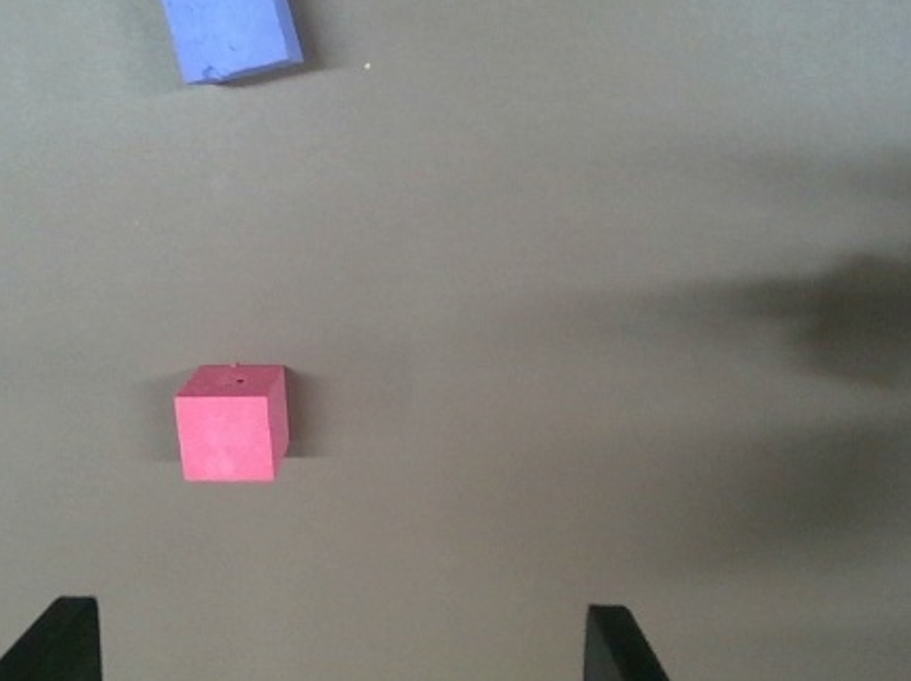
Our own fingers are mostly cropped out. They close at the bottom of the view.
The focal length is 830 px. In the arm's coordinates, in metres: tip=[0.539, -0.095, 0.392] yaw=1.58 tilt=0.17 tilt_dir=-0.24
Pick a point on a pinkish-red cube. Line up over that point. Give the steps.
Pinkish-red cube: at (230, 406)
Spot straight below the gripper: (404, 281)
Offset right in the picture ≈ -0.110 m
Offset up in the picture ≈ -0.068 m
Picture right, in the arm's axes = (cos(yaw), sin(yaw)) = (cos(1.58), sin(1.58)) = (-0.009, 1.000)
Picture up, in the arm's axes = (-sin(yaw), cos(yaw)) = (-1.000, -0.009)
Move = offset right * picture right + offset up * picture up = -0.110 * (-0.009, 1.000) + (-0.068) * (-1.000, -0.009) = (0.069, -0.109) m
New position = tip + move = (0.539, -0.095) + (0.069, -0.109) = (0.608, -0.204) m
Length of the move = sqrt(0.069^2 + (-0.109)^2) = 0.129 m
Lined up to begin with (within 0.02 m)? 0.129 >= 0.02, so no
